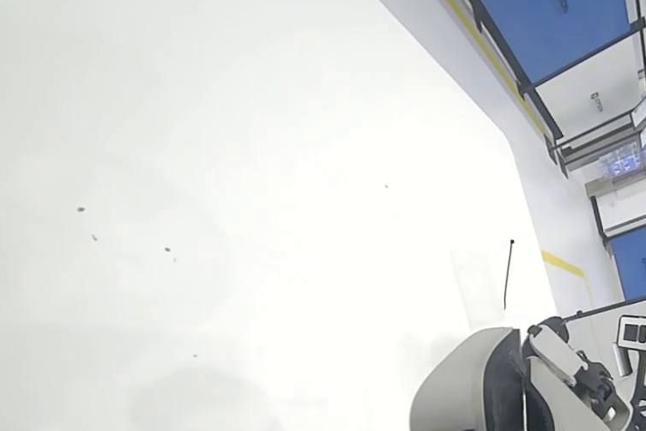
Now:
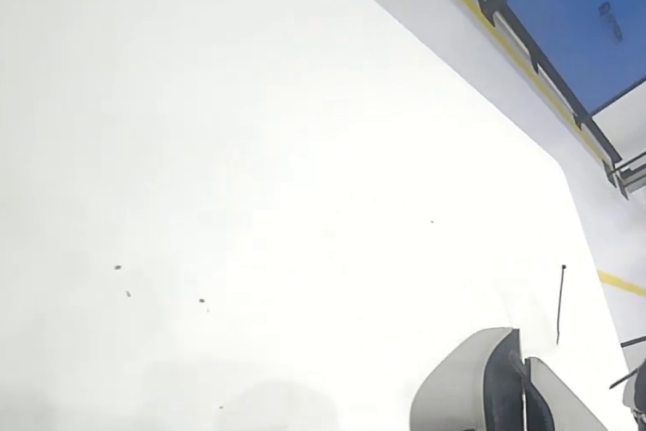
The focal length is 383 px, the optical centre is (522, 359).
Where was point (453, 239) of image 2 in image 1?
[407, 205]
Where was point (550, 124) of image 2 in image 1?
[494, 91]
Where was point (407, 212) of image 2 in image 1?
[363, 175]
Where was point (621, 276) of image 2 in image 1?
[560, 255]
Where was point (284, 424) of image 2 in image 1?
[254, 375]
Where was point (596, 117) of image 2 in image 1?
[539, 88]
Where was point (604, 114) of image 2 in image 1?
[547, 87]
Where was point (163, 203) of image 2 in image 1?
[124, 146]
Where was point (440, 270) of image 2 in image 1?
[395, 236]
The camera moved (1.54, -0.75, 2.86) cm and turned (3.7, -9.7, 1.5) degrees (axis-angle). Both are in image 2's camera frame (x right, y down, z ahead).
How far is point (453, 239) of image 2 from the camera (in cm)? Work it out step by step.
Match in image 1: (407, 205)
Lens distortion: small
Corrected for the turn = (407, 205) rotated by (-3.7, 9.7, -1.5) degrees = (473, 240)
Disparity in x = 473 - 453 = 20 px
Pixels from centre = 473 - 522 = -49 px
Depth = (focal length * move right - pixels from centre * move ahead) / disparity = (383 * 1.54 - (-49) * 2.86) / 20 = (589.82 - (-140.14)) / 20 = 729.96 / 20 = 36.5 cm
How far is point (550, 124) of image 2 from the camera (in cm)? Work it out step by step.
Match in image 1: (494, 91)
Lens distortion: small
Corrected for the turn = (494, 91) rotated by (-3.7, 9.7, -1.5) degrees = (552, 126)
Disparity in x = 552 - 550 = 2 px, too small to triangulate
Estimated depth ~ 250.2 cm
